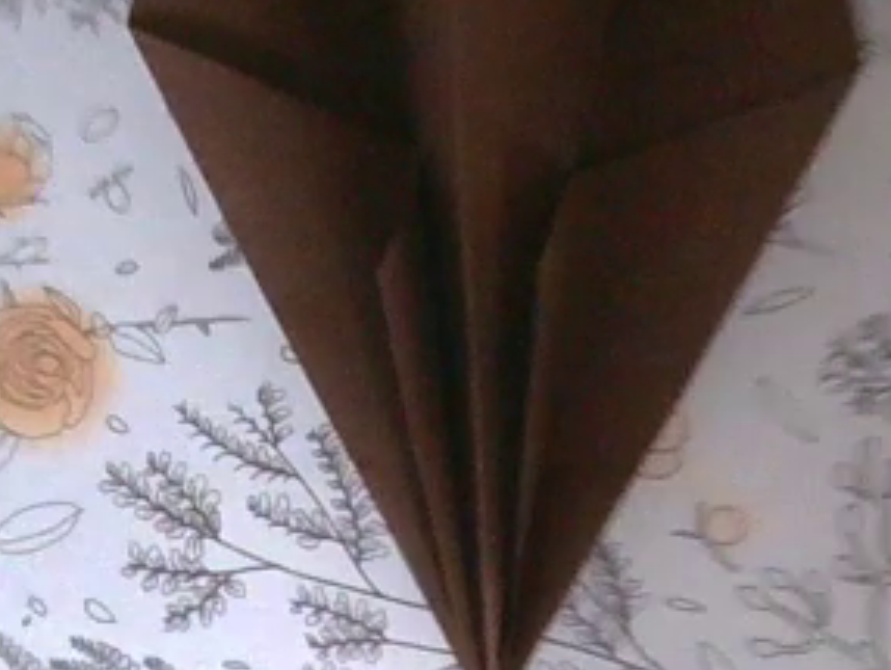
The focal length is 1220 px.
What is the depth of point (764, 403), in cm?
21.0
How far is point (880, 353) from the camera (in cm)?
20.6
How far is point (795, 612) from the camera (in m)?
0.21
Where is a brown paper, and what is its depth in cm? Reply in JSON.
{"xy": [493, 32], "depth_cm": 18.5}
